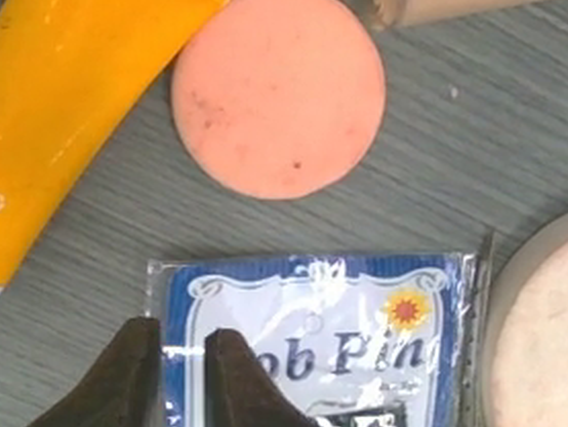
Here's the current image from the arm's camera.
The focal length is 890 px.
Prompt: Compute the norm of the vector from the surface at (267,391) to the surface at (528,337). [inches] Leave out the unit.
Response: 5.7

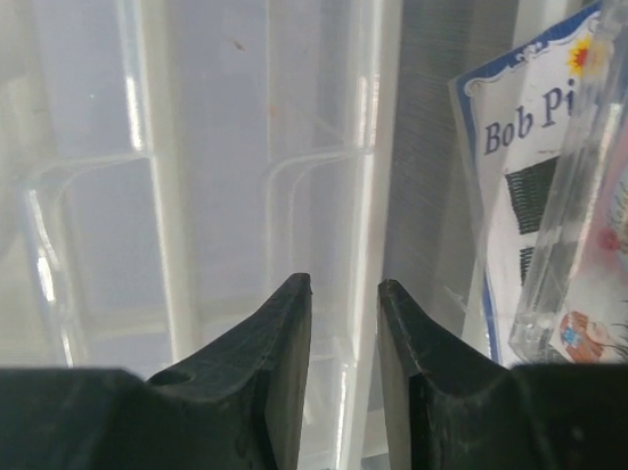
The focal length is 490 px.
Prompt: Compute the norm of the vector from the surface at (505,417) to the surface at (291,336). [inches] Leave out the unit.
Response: 2.7

